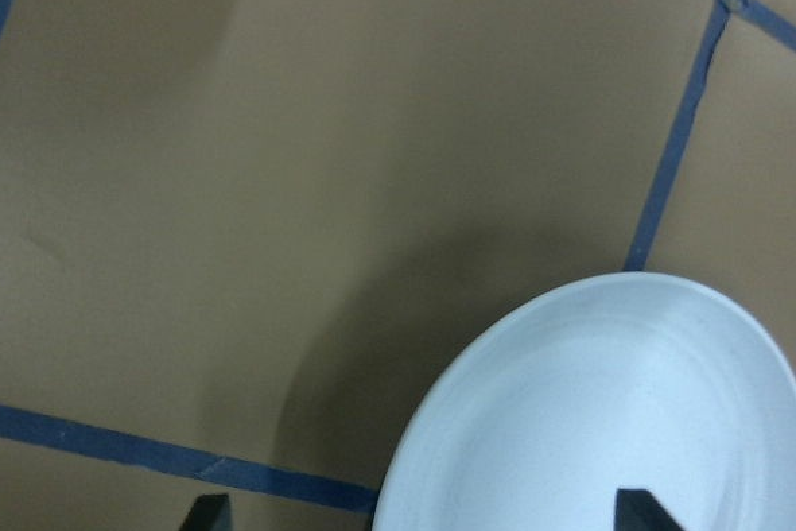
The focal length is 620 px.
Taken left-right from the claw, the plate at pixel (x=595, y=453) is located 0.088 m right.
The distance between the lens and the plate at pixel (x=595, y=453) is 0.278 m.
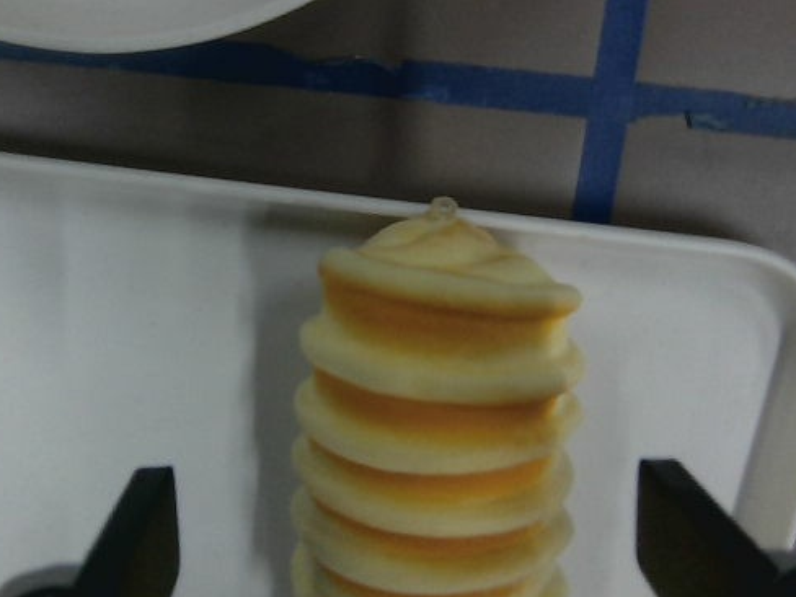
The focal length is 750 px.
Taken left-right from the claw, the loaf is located 0.007 m right.
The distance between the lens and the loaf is 0.154 m.
